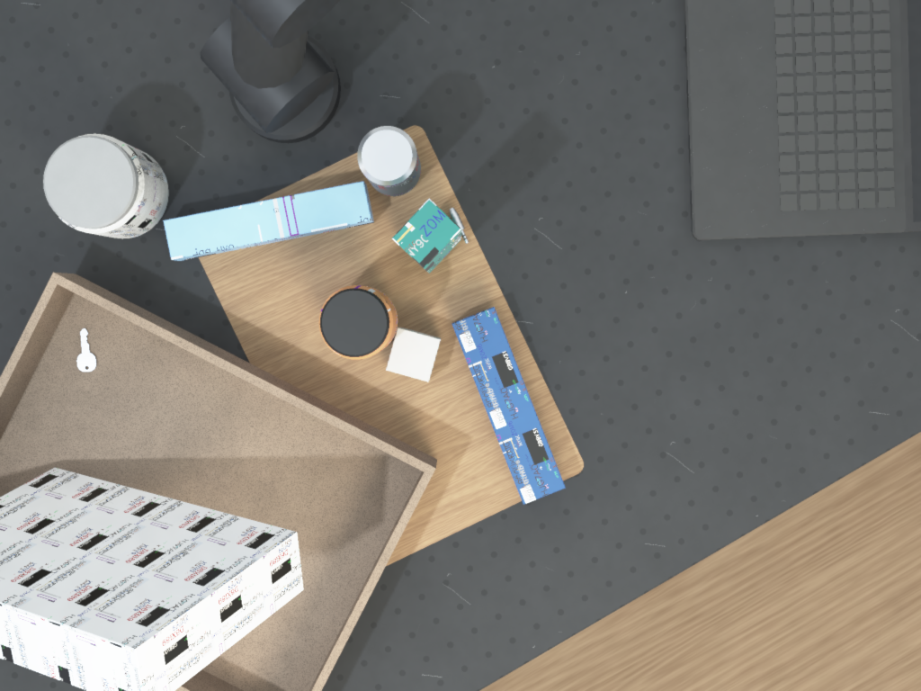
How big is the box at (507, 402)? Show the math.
Real size: about 18.7 cm
Edges: (473, 315), (544, 496)
Size in the image = sqrt((544 - 473)^2 + (496 - 315)^2) = 194 px
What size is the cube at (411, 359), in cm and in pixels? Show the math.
Real size: about 4.2 cm
Edges: (407, 375), (419, 332)
Size in the image = sqrt((419 - 407)^2 + (375 - 332)^2) = 45 px
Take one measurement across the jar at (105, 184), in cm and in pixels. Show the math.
Real size: about 8.6 cm
Edges: (84, 231), (125, 144)
Size in the image = sqrt((125 - 84)^2 + (231 - 144)^2) = 96 px
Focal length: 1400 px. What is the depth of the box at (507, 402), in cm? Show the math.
Distance from the camera = focal length * real size / size in the image = 1400 * 18.7 / 194 = 134.9 cm
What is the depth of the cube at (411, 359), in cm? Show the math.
Distance from the camera = focal length * real size / size in the image = 1400 * 4.2 / 45 = 130.7 cm
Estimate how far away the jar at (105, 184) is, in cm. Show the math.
Distance from the camera = focal length * real size / size in the image = 1400 * 8.6 / 96 = 125.4 cm
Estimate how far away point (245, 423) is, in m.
1.379
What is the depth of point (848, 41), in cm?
135.8
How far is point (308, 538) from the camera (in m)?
1.383
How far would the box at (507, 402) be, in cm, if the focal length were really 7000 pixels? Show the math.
Distance from the camera = focal length * real size / size in the image = 7000 * 18.7 / 194 = 674.7 cm
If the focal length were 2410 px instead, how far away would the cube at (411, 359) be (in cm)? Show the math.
Distance from the camera = focal length * real size / size in the image = 2410 * 4.2 / 45 = 224.9 cm
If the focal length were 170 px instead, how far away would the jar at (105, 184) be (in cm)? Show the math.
Distance from the camera = focal length * real size / size in the image = 170 * 8.6 / 96 = 15.2 cm
